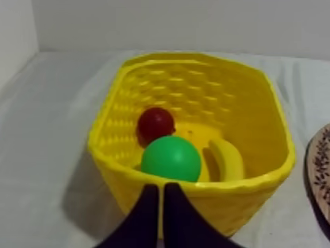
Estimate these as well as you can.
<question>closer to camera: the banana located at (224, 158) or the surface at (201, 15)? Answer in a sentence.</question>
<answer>In this photo, of the banana located at (224, 158) and the surface at (201, 15), the one closer to the camera is the banana located at (224, 158).</answer>
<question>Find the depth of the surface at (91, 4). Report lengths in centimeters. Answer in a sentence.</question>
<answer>The surface at (91, 4) is at a depth of 63.3 centimeters.</answer>
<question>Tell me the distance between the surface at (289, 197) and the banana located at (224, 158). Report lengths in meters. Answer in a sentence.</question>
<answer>The distance separating the surface at (289, 197) and the banana located at (224, 158) is roughly 0.096 meters.</answer>
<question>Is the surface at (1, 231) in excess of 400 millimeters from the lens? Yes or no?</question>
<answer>no</answer>
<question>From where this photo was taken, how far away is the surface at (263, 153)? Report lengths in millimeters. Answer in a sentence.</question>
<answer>From the viewpoint of this photo, the surface at (263, 153) is 332 millimeters away.</answer>
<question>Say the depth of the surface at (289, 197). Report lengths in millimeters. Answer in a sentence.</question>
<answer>From the lens, the surface at (289, 197) is about 347 millimeters away.</answer>
